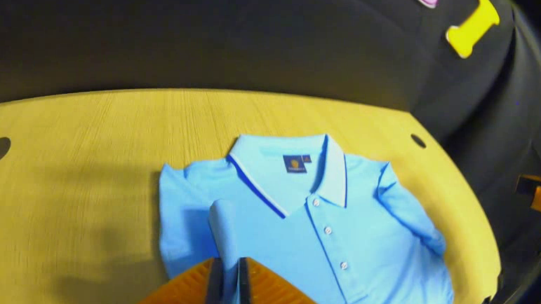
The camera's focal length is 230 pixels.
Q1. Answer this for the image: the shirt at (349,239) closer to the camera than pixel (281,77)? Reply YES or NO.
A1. YES.

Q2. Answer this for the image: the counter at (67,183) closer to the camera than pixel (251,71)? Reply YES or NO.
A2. YES.

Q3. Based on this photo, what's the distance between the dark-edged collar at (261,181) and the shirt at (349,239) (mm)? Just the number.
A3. 126

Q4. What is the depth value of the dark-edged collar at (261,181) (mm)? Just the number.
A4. 245

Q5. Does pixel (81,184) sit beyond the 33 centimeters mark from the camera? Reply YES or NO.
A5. NO.

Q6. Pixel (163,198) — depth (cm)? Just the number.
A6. 18.6

